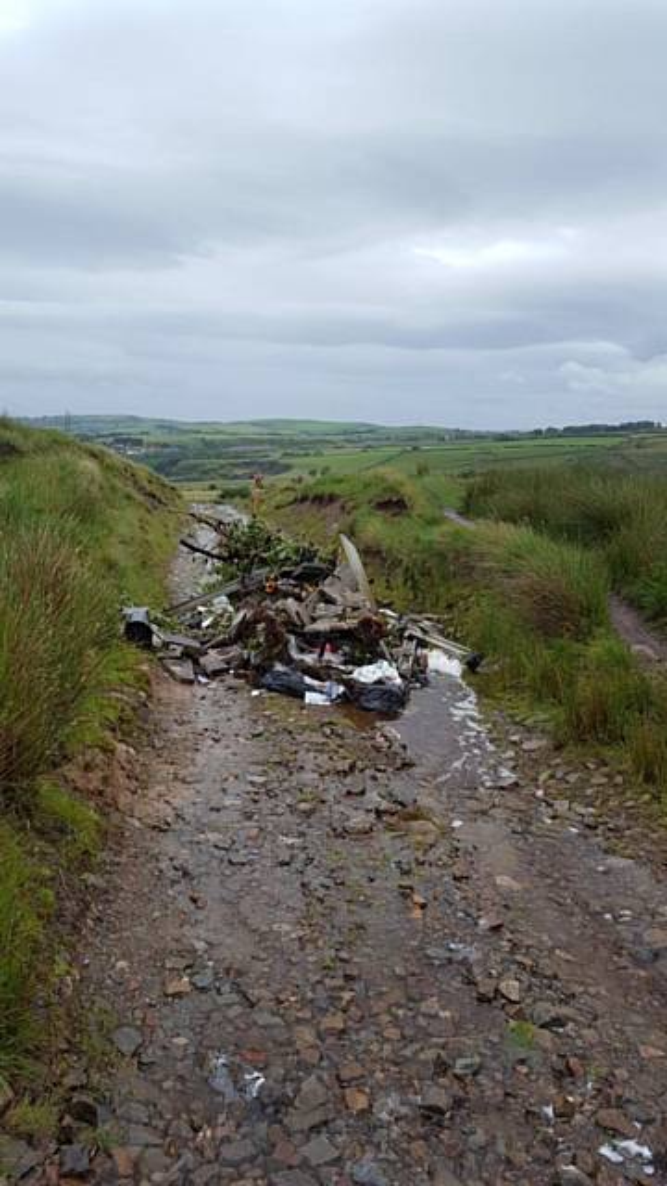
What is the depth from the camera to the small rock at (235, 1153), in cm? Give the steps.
Edges: (219, 1158), (254, 1146)
Physical span across the view ≈ 14.5 cm
Span in the image = √((254 - 219)² + (1158 - 1146)²) = 37 px
Focal length ≈ 860 px
Distance = focal length · physical span / span in the image = 860 · 14.5 / 37 = 337.0 cm
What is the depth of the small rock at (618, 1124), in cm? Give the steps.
Edges: (595, 1116), (635, 1128)
Physical span across the view ≈ 17.8 cm
Span in the image = √((635 - 595)² + (1128 - 1116)²) = 42 px
Distance = focal length · physical span / span in the image = 860 · 17.8 / 42 = 364.5 cm
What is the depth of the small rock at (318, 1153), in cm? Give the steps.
Edges: (308, 1164), (334, 1145)
Physical span across the view ≈ 12.4 cm
Span in the image = √((334 - 308)² + (1164 - 1145)²) = 32 px
Distance = focal length · physical span / span in the image = 860 · 12.4 / 32 = 333.2 cm
